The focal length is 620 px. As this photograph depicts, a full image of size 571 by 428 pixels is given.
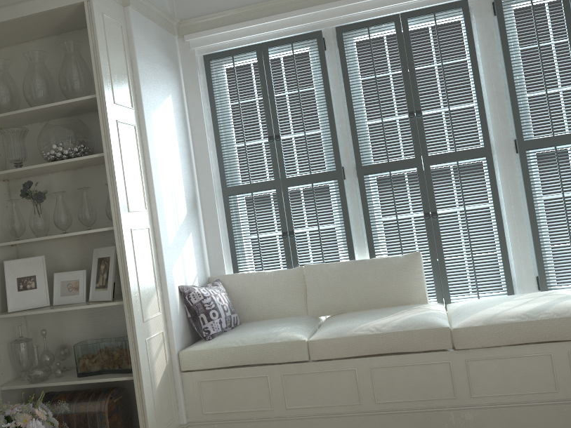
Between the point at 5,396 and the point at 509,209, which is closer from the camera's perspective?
the point at 5,396

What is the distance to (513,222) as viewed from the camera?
13.3ft

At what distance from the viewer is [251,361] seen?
360 cm

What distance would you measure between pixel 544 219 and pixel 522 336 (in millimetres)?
997

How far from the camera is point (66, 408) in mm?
3434

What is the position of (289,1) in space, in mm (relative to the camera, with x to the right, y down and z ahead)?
(24, -1476, 4268)

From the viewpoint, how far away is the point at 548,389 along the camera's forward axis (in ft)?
10.8

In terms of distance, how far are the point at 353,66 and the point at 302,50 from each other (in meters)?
0.38

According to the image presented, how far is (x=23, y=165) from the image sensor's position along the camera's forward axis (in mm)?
3831

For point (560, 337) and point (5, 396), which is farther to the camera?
point (5, 396)

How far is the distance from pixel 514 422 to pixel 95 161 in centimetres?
268

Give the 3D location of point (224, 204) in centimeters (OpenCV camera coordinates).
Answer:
(-43, -7, 440)

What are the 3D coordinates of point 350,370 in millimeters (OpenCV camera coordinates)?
(355, 866, 3498)

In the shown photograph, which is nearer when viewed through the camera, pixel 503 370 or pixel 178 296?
pixel 503 370

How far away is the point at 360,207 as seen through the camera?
4.26m

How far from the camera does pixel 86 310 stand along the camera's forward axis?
3767 millimetres

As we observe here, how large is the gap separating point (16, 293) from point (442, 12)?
318 cm

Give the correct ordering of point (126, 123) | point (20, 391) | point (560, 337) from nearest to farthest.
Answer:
point (560, 337)
point (126, 123)
point (20, 391)

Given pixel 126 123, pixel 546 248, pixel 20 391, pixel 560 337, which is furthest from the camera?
pixel 546 248

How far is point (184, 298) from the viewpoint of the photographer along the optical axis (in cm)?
384

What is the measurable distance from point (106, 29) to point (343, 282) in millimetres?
2135

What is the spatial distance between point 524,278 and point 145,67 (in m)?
2.74

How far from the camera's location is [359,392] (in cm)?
349
